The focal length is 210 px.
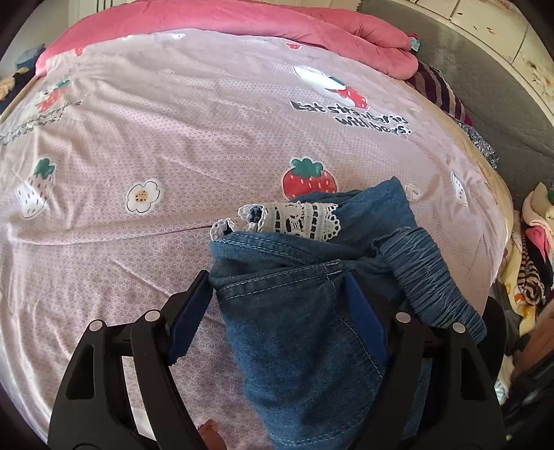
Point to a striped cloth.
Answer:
(440,93)

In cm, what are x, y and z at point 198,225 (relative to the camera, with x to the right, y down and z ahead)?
(-5.9, 0.3, 15.2)

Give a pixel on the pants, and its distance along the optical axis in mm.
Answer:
[305, 312], 97 mm

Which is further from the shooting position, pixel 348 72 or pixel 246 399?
pixel 348 72

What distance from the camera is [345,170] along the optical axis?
22.7 cm

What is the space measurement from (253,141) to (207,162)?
0.056 meters

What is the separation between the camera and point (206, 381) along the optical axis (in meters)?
0.098

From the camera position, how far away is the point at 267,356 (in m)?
0.086

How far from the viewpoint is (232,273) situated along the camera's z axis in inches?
4.07

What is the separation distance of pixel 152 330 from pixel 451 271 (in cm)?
29.4

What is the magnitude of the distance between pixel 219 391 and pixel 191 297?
0.238ft

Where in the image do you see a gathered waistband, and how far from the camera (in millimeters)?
(429, 273), 102 millimeters

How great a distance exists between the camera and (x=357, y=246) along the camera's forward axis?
142 millimetres

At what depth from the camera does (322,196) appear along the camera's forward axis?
16.3 centimetres

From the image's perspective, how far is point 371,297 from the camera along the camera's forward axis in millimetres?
84

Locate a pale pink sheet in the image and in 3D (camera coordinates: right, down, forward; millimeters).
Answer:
[180,145], at (-94, -73, 185)

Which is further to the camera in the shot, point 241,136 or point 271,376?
point 241,136

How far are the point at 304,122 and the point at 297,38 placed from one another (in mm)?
466

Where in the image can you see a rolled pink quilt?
[276,23]

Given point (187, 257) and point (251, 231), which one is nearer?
point (251, 231)

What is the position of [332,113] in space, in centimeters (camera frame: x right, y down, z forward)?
(8.4, -16.2, 28.5)

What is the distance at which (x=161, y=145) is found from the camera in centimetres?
17.9
